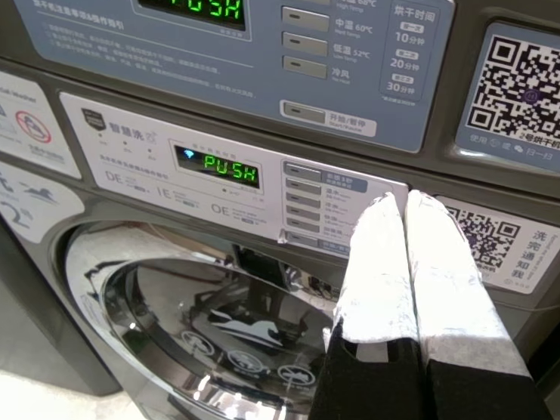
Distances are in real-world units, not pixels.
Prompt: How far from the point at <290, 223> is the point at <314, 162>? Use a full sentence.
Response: The real-world distance between the point at <314, 162> and the point at <290, 223> is approximately 7.6 centimeters.

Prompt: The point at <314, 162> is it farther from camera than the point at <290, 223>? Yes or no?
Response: no

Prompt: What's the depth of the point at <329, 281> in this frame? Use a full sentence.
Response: The point at <329, 281> is at a depth of 46.9 centimeters.

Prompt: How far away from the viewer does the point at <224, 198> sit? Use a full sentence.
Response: From the lens, the point at <224, 198> is about 42.5 centimeters away.

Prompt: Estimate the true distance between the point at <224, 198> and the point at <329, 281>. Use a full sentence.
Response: The point at <224, 198> and the point at <329, 281> are 12.8 centimeters apart.

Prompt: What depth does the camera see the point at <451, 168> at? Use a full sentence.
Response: The depth of the point at <451, 168> is 31.9 centimeters.

